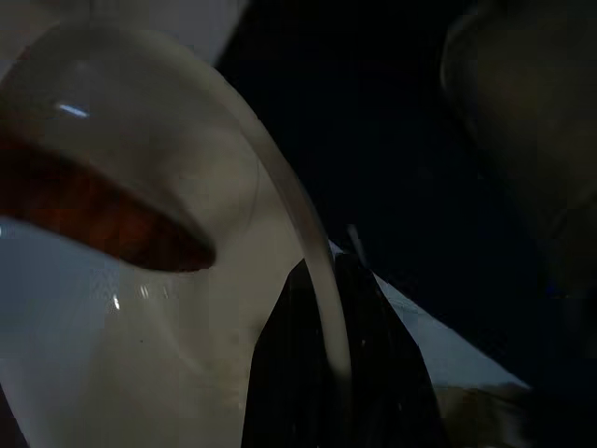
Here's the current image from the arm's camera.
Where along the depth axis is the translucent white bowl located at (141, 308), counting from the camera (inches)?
6
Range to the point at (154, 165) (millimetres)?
130
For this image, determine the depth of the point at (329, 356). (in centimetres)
7
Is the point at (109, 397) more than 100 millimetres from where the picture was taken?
yes
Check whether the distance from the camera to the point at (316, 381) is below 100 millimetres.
yes
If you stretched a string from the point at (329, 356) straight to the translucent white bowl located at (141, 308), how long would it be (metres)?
0.12
